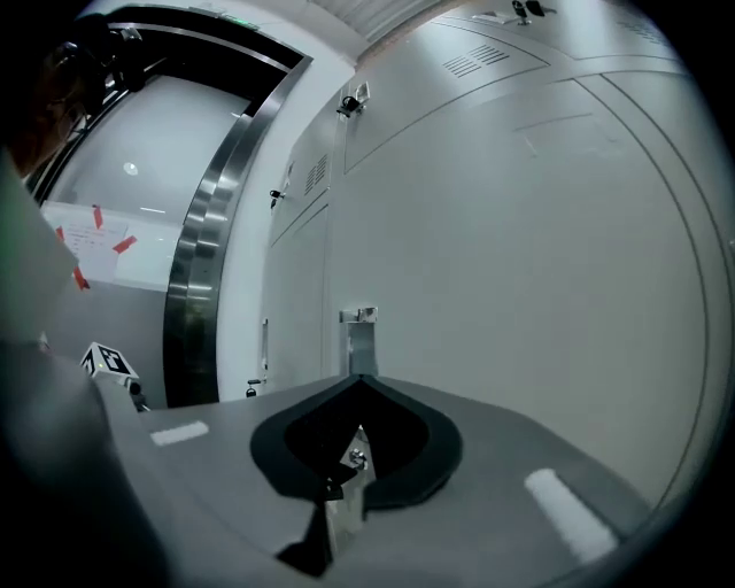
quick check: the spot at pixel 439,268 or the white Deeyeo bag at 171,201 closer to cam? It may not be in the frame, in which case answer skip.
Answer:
skip
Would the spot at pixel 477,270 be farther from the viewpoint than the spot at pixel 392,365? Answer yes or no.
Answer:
No
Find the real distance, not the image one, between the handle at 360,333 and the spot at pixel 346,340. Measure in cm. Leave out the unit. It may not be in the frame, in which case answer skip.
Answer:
1.9
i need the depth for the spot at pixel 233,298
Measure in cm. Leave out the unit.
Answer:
37.3
